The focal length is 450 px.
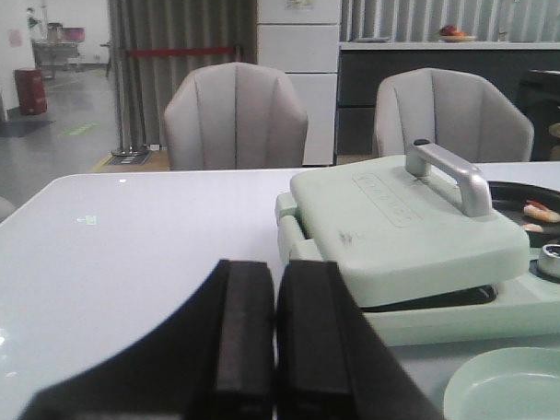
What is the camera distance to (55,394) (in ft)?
0.210

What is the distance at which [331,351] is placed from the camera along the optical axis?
8.0 centimetres

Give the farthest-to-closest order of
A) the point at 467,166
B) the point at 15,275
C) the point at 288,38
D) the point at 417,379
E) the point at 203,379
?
the point at 288,38, the point at 15,275, the point at 467,166, the point at 417,379, the point at 203,379

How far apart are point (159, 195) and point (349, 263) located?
50.2 centimetres

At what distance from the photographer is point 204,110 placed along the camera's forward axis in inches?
61.07

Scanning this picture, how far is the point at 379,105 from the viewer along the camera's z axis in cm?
133.2

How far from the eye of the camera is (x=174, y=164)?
1.505m

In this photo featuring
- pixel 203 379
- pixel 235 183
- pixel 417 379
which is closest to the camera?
pixel 203 379

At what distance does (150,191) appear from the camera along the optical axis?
80.0cm

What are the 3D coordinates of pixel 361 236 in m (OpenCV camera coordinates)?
(0.071, 0.023, 0.395)

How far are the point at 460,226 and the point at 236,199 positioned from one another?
0.441 m

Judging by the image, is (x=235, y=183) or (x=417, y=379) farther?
(x=235, y=183)

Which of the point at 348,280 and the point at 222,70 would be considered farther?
the point at 222,70

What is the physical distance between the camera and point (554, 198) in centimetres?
57.3

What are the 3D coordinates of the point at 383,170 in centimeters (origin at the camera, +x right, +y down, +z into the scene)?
(12.0, -4.6, 52.4)

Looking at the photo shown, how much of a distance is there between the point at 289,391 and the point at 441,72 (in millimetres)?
1501

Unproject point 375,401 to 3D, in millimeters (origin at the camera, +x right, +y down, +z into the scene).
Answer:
(14, 29, 70)

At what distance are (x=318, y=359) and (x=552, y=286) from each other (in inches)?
15.54

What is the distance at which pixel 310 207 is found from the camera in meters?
0.467

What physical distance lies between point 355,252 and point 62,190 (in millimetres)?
623

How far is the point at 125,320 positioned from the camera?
0.452 metres

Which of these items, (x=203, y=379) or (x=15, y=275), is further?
(x=15, y=275)

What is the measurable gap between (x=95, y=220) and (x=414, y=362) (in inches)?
19.51
